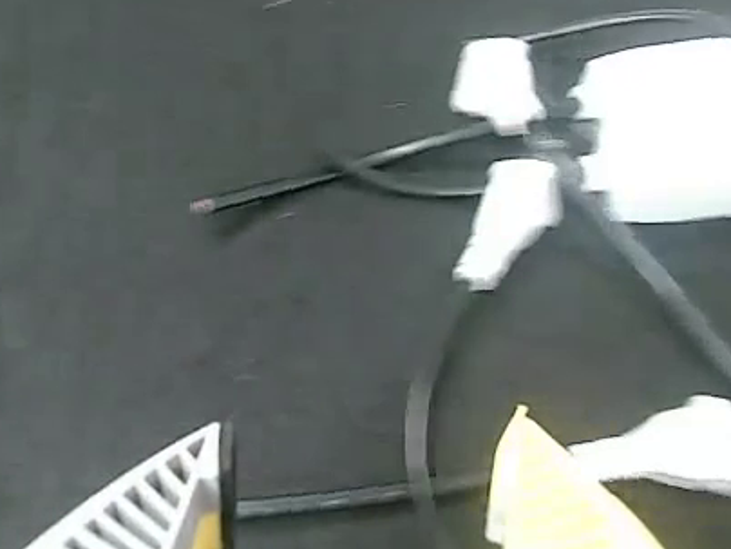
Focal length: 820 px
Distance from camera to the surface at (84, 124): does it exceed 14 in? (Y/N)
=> N
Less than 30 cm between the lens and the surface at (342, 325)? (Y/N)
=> Y
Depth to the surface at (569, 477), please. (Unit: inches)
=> 4.5 in
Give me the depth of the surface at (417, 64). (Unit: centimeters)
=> 30.4 cm
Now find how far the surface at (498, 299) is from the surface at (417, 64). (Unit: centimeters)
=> 10.0 cm
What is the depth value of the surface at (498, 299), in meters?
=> 0.253 m
